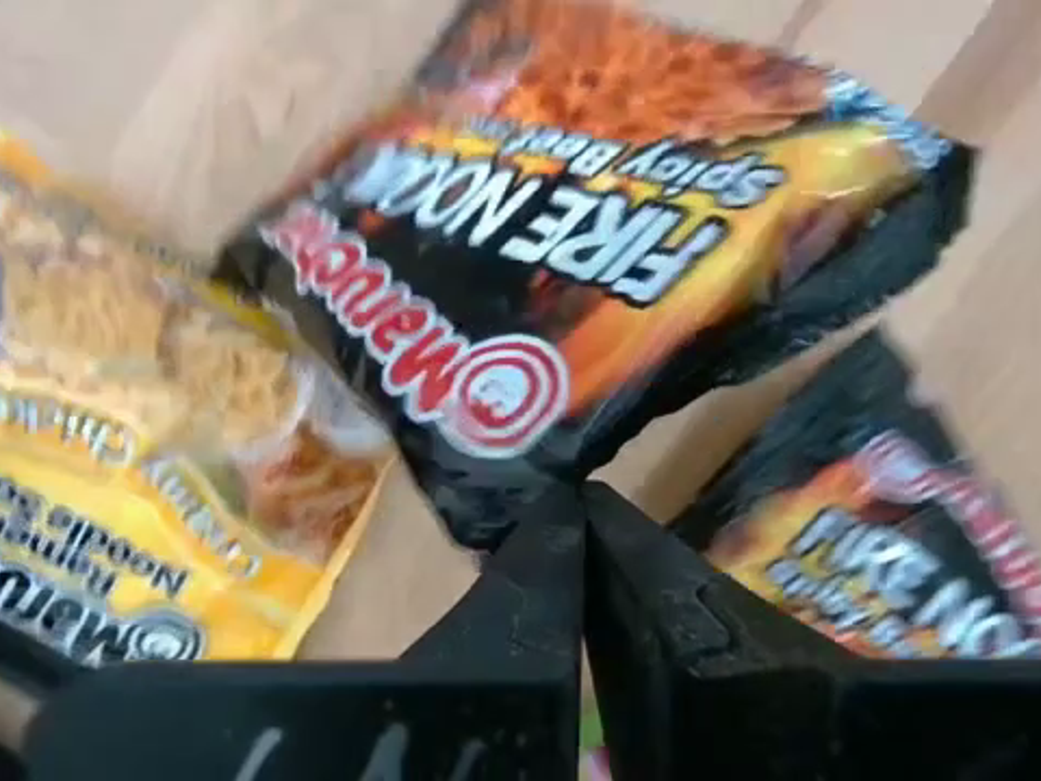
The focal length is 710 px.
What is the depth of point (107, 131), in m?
0.201
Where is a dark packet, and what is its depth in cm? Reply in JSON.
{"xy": [849, 519], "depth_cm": 19.5}
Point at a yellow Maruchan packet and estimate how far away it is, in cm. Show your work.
Position in the image: (107, 458)
Edges: (9, 624), (199, 274)
Span in pixels = √((199 − 9)² + (624 − 274)²) = 398 px
True span ≈ 10.9 cm
Distance from the camera = focal length × true span / span in pixels = 710 × 10.9 / 398 = 19.4 cm
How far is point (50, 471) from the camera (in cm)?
18.3
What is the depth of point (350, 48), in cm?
20.0
